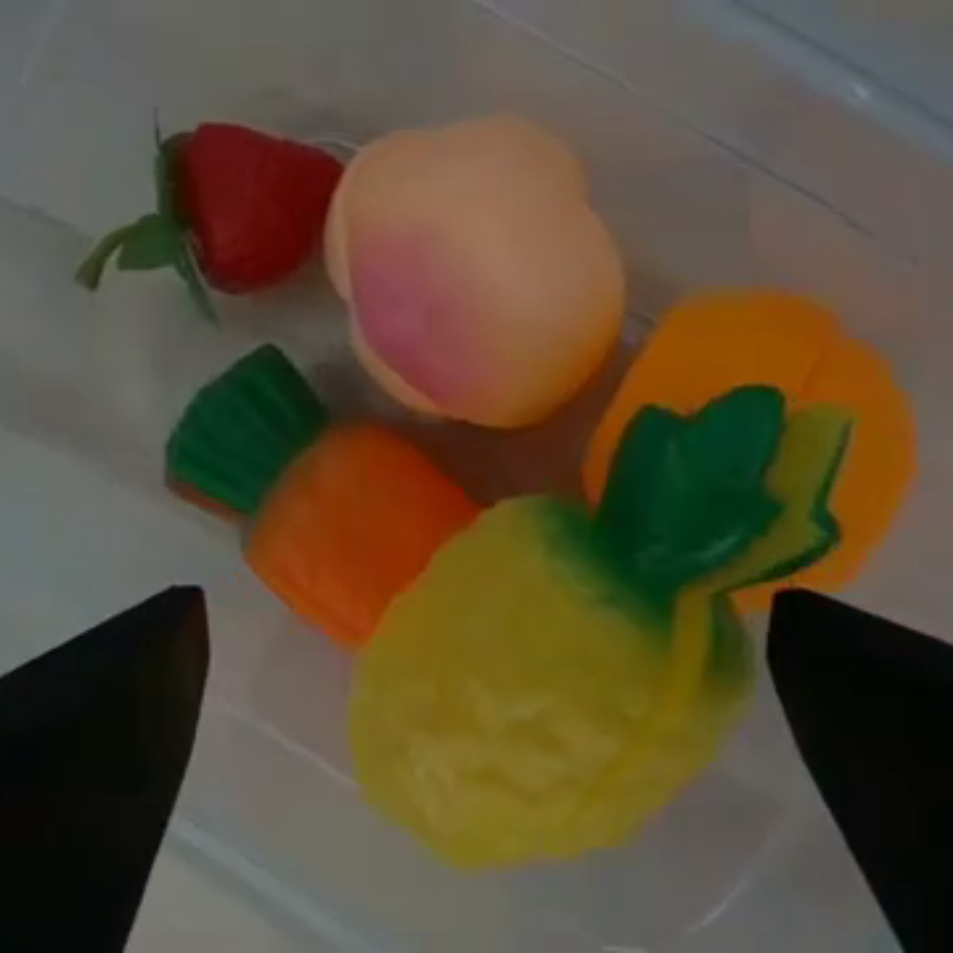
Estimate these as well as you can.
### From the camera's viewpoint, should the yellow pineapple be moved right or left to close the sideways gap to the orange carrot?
Left.

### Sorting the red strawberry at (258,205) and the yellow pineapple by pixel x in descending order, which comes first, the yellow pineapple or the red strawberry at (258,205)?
The yellow pineapple.

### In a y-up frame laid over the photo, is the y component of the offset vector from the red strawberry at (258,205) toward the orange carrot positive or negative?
Negative.

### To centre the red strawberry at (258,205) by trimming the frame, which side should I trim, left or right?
Right.

